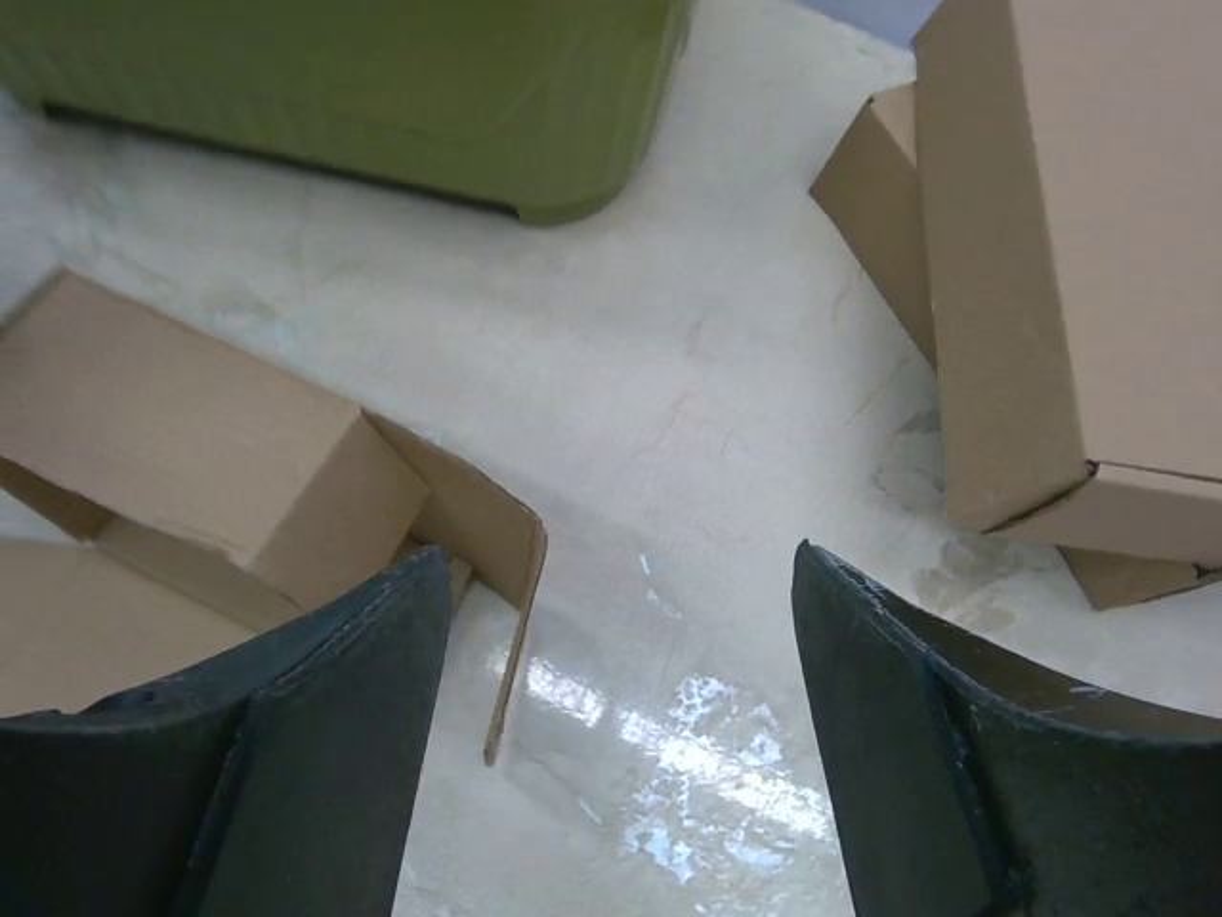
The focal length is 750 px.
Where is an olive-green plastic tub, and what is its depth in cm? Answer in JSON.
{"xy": [510, 104], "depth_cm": 29.3}
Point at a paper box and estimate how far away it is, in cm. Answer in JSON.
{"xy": [231, 491], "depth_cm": 20.5}
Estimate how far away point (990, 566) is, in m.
0.341
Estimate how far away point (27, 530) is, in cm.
29.3
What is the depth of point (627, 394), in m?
0.350
